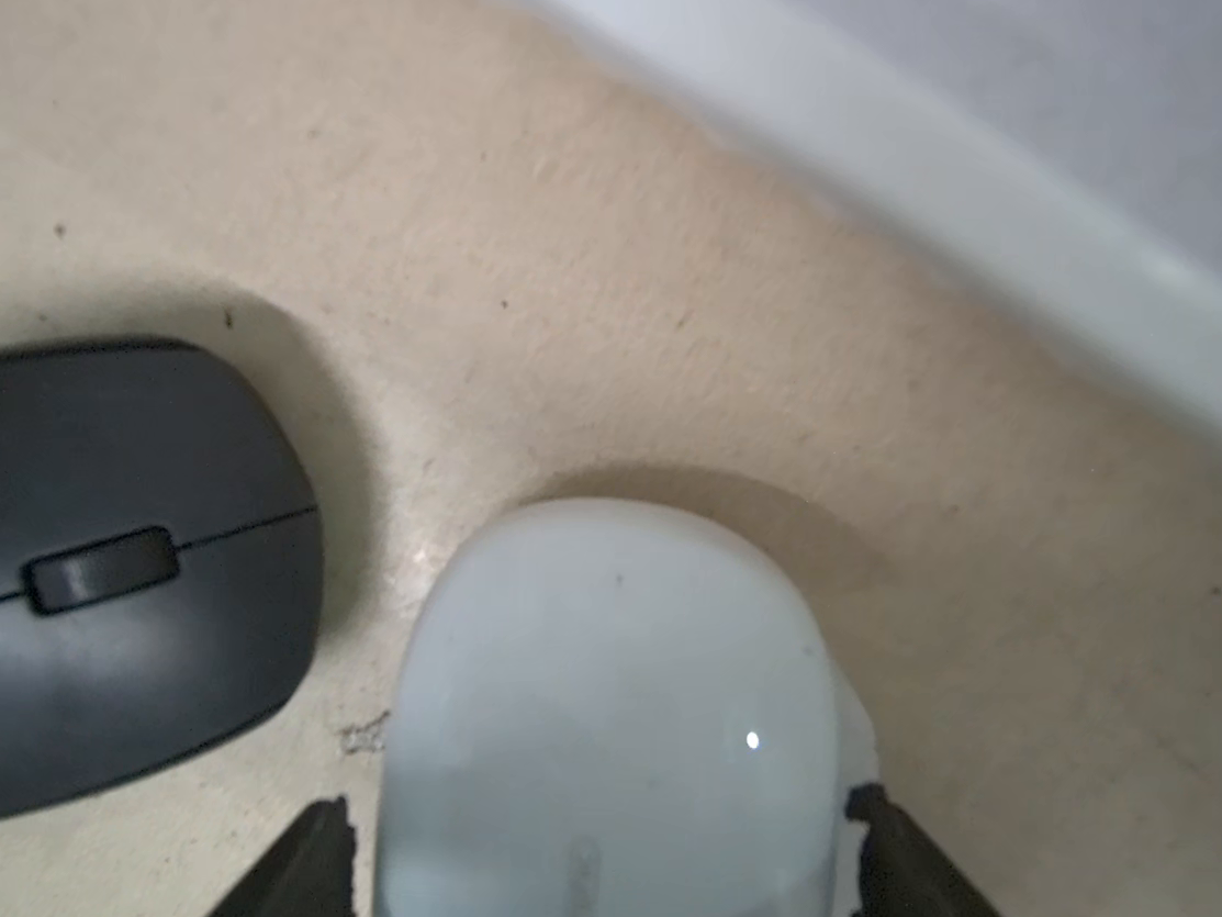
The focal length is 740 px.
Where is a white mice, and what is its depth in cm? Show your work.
Pixel: (582, 825)
Edges: (381, 798), (841, 798)
Size in the image = 841 - 381 = 460 px
Actual size ≈ 5.4 cm
Distance from the camera = focal length × actual size / size in the image = 740 × 5.4 / 460 = 8.7 cm
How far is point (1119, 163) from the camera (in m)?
0.097
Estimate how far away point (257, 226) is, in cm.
11.1
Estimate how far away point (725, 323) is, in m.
0.106
